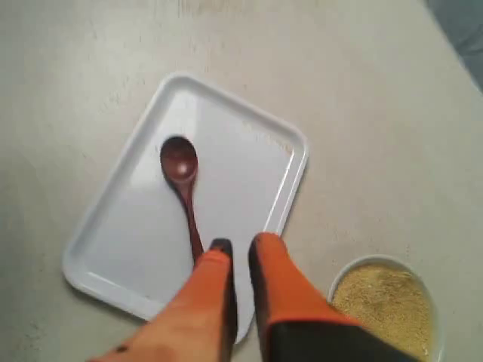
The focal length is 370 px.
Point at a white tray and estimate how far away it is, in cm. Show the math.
Position in the image: (129, 234)
Endpoints: (144, 319), (243, 102)
Span in pixels = sqrt((243 - 144)**2 + (319 - 102)**2) = 239 px
True span ~ 25.6 cm
Depth = focal length * true span / span in pixels = 370 * 25.6 / 239 = 39.6 cm
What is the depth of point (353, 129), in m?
0.482
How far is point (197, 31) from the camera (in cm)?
46.9
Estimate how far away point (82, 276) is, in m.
0.353
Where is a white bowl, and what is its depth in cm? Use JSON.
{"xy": [338, 278], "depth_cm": 36.1}
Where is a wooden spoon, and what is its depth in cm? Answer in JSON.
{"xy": [183, 182], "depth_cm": 39.3}
